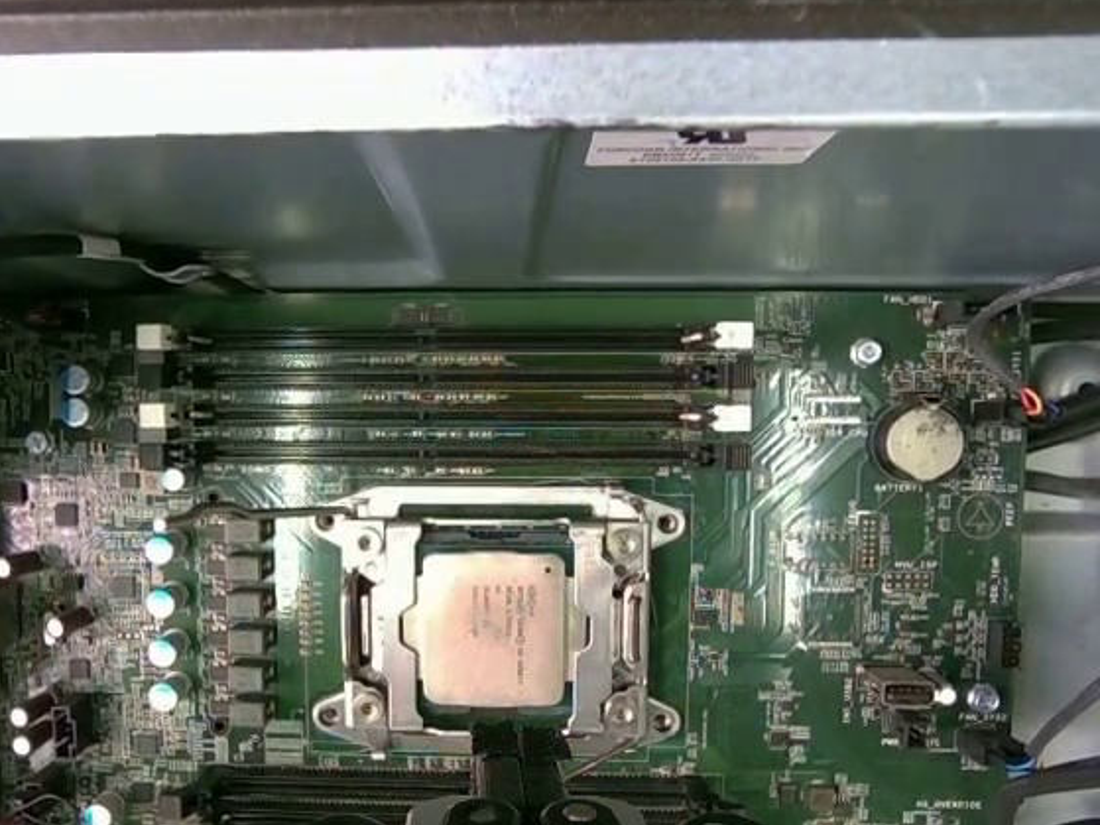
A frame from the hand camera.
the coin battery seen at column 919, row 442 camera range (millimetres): 203
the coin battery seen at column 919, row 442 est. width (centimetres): 2.3
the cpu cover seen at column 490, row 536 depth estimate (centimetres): 21.2
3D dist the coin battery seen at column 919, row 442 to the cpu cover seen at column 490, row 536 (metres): 0.116
